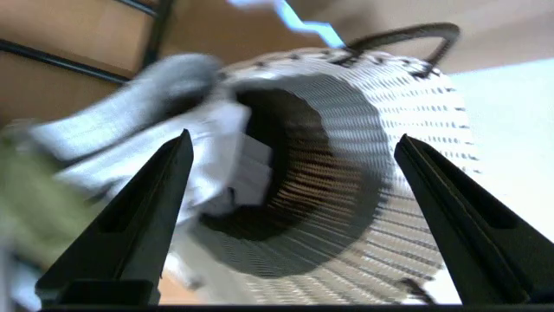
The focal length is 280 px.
1. Estimate how far pixel [398, 270] lies from pixel [47, 139] in the physical scene.
0.462 meters.
2. Estimate how far pixel [81, 29] lies from pixel [293, 185] in the physical scene.
0.587 meters.
3. Estimate how far pixel [389, 77] lies from pixel [339, 252] in the physical scene.
0.313 meters.
